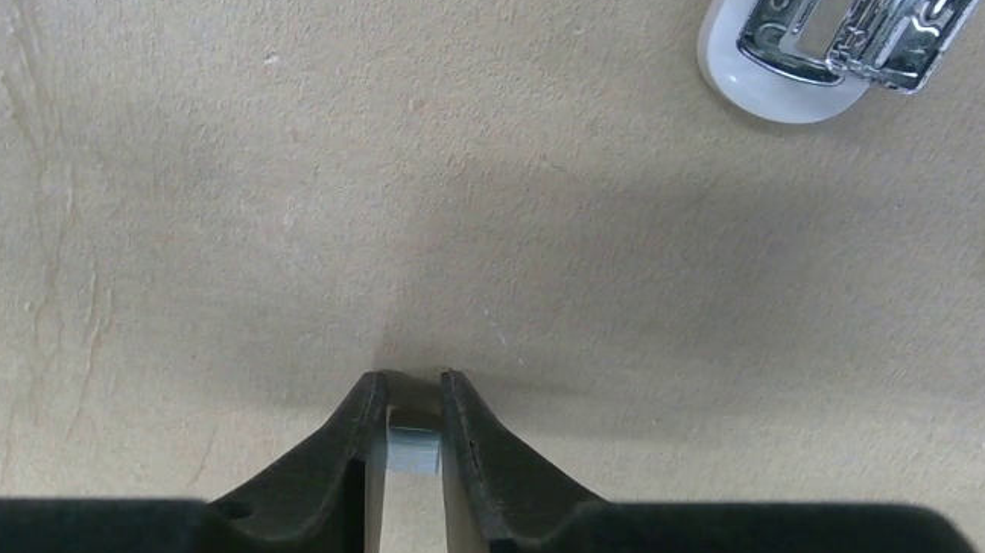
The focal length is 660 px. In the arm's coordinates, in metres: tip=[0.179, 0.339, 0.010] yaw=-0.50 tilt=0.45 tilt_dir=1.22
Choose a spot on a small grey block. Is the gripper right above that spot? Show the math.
Small grey block: at (414, 445)
Spot straight below the gripper: (413, 379)
Offset right in the picture ≈ 0.000 m
Offset up in the picture ≈ -0.017 m
Picture right, in the arm's axes = (cos(yaw), sin(yaw)) = (cos(-0.50), sin(-0.50)) = (0.878, -0.479)
Picture up, in the arm's axes = (-sin(yaw), cos(yaw)) = (0.479, 0.878)
Move = offset right × picture right + offset up × picture up = 0.000 × (0.878, -0.479) + (-0.017) × (0.479, 0.878) = (-0.008, -0.015) m
New position = tip + move = (0.179, 0.339) + (-0.008, -0.015) = (0.171, 0.324) m
Length of the move = √((-0.008)² + (-0.015)²) = 0.017 m
Lined up (within 0.02 m)? 0.017 < 0.02, so yes
